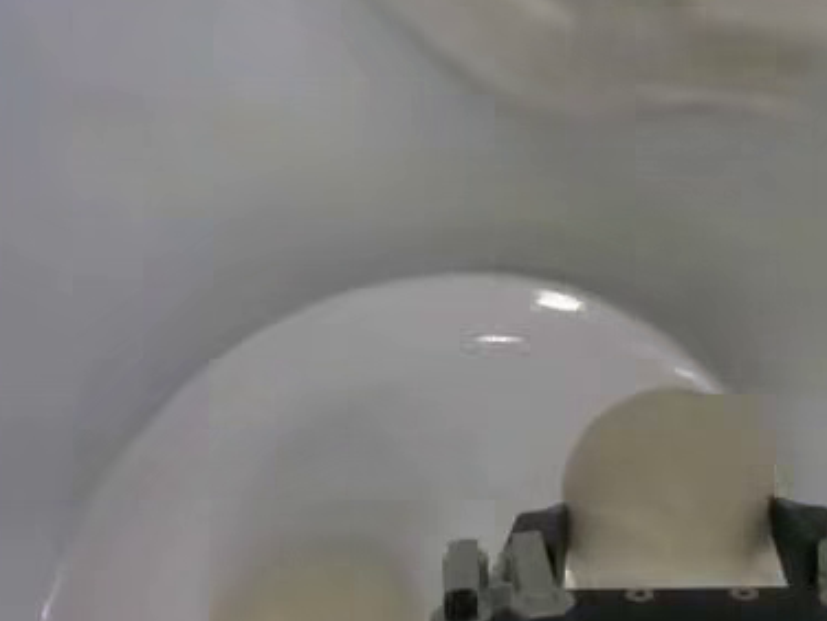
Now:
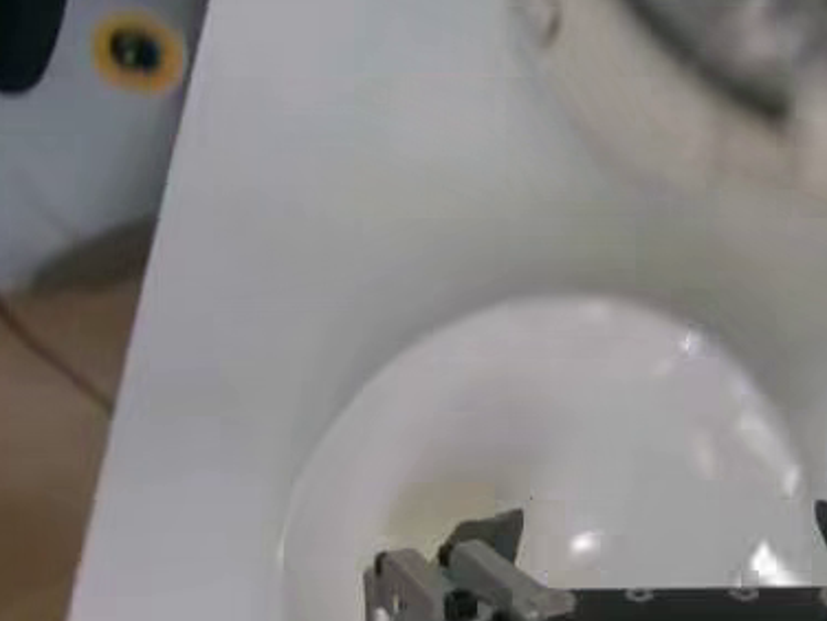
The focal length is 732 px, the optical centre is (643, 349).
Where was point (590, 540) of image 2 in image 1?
hidden
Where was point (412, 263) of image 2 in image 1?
[197, 254]
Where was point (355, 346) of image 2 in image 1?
[124, 378]
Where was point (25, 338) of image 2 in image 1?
out of view
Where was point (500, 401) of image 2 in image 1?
[345, 430]
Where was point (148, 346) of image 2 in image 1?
out of view
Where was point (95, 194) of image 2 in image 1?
out of view
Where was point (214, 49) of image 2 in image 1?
out of view
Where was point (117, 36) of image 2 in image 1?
out of view
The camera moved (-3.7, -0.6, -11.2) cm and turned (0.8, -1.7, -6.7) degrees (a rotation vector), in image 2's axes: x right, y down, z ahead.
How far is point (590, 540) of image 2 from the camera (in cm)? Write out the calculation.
In image 1: hidden, so can't triangulate
Estimated depth ~ 44.8 cm
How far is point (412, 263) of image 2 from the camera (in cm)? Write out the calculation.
In image 1: (197, 254)
Lens distortion: small
With the camera's turn undone = (197, 254) rotated by (-0.8, 1.7, 6.7) degrees = (240, 217)
Disparity in x = 240 - 412 = -172 px
Pixels from centre = 240 - 643 = -403 px
Depth = (focal length * move right - pixels from centre * move ahead) / disparity = (732 * (-3.7) - (-403) * (-11.2)) / (-172) = (-2708.4 - 4513.6) / (-172) = -7222 / (-172) = 42.0 cm
